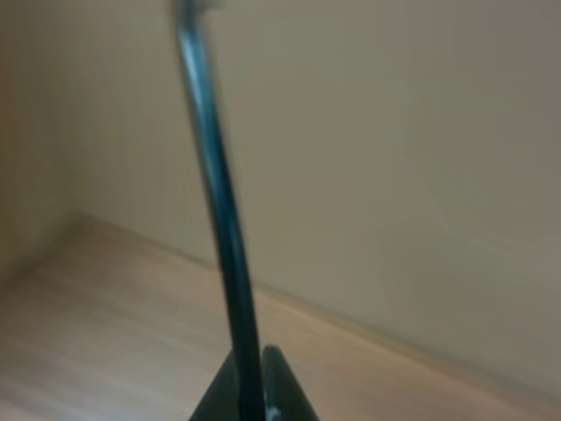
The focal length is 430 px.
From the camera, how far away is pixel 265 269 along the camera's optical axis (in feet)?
2.006

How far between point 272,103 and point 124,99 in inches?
7.43

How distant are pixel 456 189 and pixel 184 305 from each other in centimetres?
38.8

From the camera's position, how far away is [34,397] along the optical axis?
481 mm

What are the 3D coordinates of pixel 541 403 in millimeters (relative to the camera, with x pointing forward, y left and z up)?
(583, -350, -259)

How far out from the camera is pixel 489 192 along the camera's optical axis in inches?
16.31

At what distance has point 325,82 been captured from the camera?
400mm

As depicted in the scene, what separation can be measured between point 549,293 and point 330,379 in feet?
0.910

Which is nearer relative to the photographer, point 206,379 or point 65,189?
point 206,379

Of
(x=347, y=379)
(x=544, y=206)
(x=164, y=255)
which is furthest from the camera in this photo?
(x=164, y=255)

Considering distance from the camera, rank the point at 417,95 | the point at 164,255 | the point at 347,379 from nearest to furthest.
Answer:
the point at 417,95, the point at 347,379, the point at 164,255

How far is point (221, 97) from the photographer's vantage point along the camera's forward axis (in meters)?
0.450

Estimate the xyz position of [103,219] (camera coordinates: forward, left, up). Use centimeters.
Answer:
(67.7, 28.6, -1.5)

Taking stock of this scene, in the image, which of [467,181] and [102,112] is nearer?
[467,181]

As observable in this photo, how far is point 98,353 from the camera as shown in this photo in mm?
532

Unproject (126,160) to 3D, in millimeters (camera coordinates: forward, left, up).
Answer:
(567, 208, 68)

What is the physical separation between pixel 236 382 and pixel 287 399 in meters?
0.010

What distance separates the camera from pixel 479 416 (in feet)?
1.853

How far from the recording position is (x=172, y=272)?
2.095ft

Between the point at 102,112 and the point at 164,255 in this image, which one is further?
the point at 164,255

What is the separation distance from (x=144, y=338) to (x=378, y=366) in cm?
31.8

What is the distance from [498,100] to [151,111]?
359 mm

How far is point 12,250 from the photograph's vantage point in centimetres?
54.7
